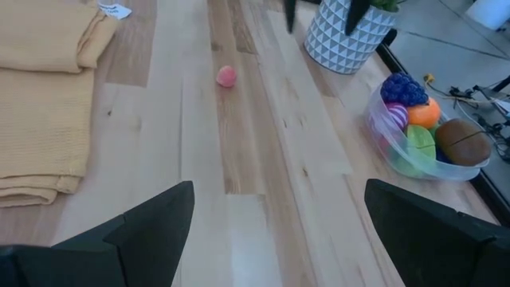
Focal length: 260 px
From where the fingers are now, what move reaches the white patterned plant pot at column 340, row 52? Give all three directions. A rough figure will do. 0.14m right, 0.05m up and 0.39m forward from the fingertips.
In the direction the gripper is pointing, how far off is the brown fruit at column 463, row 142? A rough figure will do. 0.22m from the fingertips.
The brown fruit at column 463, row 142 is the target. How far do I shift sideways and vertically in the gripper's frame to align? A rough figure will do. The sideways and vertical offset from the gripper's axis to the brown fruit at column 463, row 142 is 0.26m right and 0.06m down.
